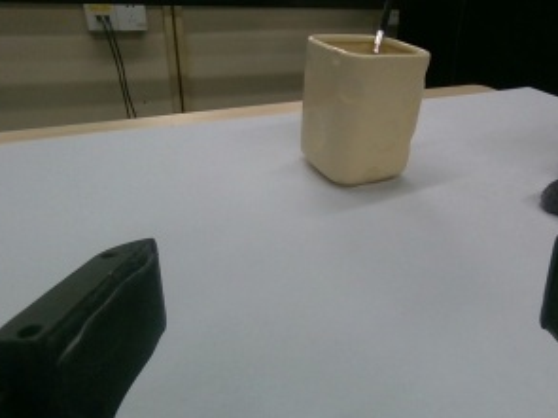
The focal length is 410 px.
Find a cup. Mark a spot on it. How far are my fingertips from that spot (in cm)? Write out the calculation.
Where the fingertips would meet: at (349, 250), depth: about 11.2 cm
Cup: at (364, 86), depth: about 29.8 cm
Forward = object depth - fingertip depth = 29.8 - 11.2 = 18.6 cm
Right of the fingertips: about 2.8 cm
Down from the fingertips: about -10.9 cm
Total distance = sqrt(forward^2 + right^2 + down^2) = sqrt(18.6^2 + 2.8^2 + (-10.9)^2) = 21.7 cm
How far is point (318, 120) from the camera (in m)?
0.34
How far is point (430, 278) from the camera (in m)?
0.26
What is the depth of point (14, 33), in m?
1.14
